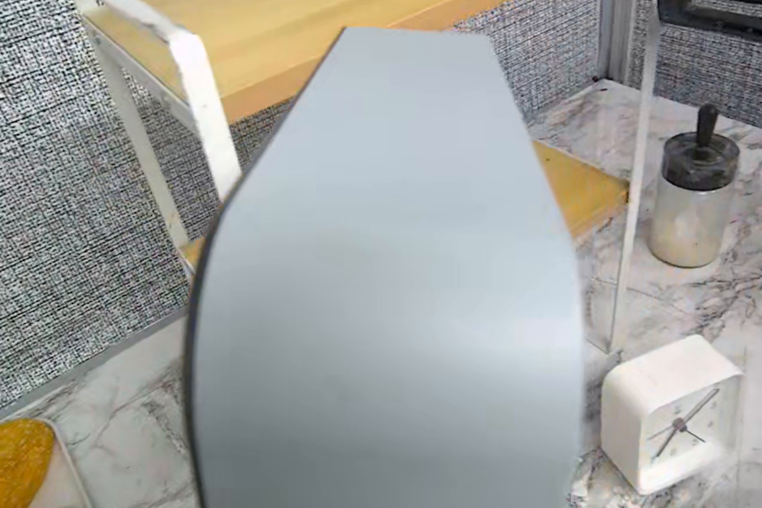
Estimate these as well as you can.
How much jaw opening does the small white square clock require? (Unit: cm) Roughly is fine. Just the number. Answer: 10
